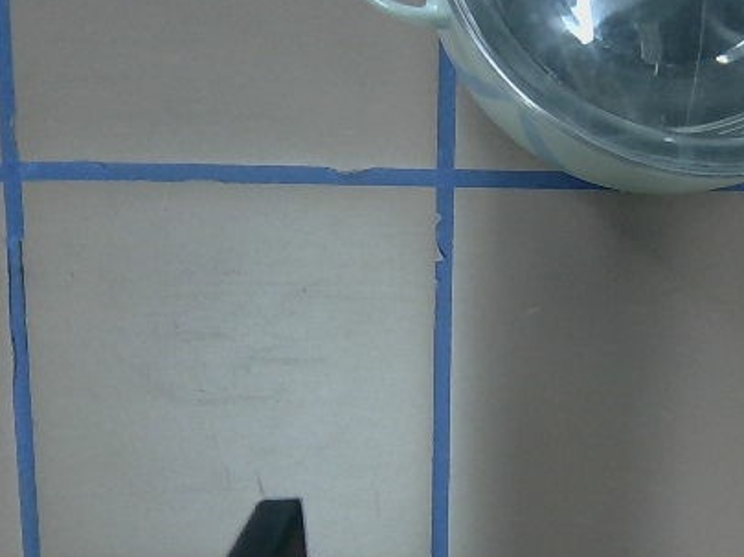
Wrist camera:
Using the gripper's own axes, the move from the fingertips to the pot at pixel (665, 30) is 6.5 centimetres right, 12.0 centimetres up and 30.5 centimetres forward.
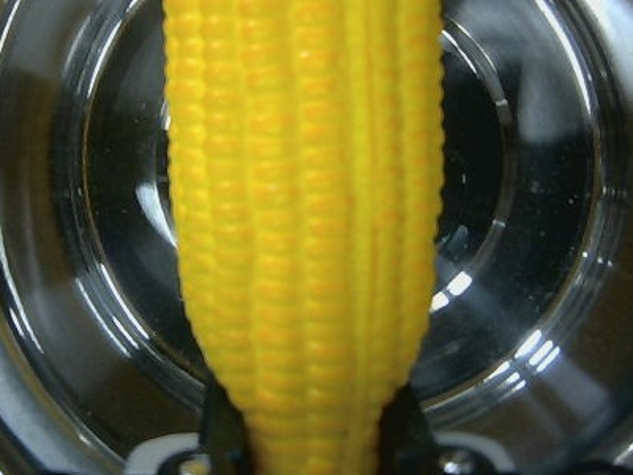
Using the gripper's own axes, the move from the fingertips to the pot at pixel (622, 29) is 10.6 centimetres right, 8.6 centimetres up and 8.3 centimetres forward.
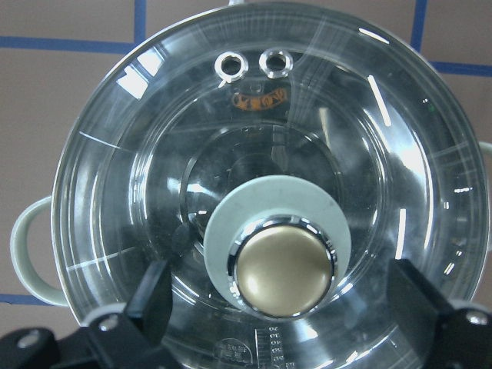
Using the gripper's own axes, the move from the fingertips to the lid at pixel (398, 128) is 7.2 centimetres right, 5.9 centimetres up and 6.4 centimetres forward.
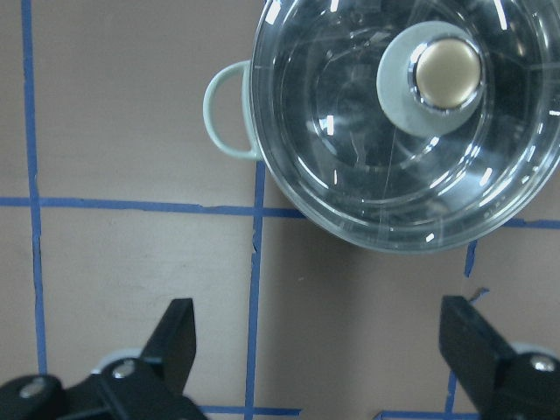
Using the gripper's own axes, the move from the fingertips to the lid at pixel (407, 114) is 6.2 centimetres right, 7.6 centimetres up and 12.1 centimetres forward.
